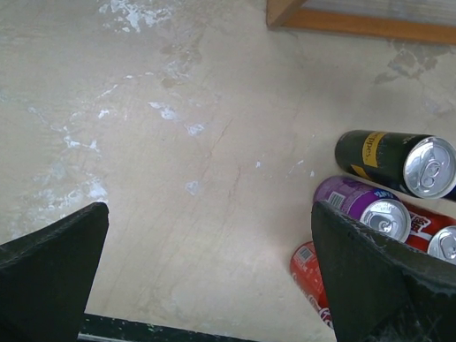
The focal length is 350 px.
Is the black can at pixel column 416, row 165 beyond where the jaws end up after a 5.1 cm advance along their pointing direction?

yes

How close are the fingertips to the red cola can at pixel column 438, row 234, distance-wise, in centimeters?

30 cm

In a straight line, how far is the purple can at pixel column 374, row 206 from the fingertips, in centimeters?

24 cm

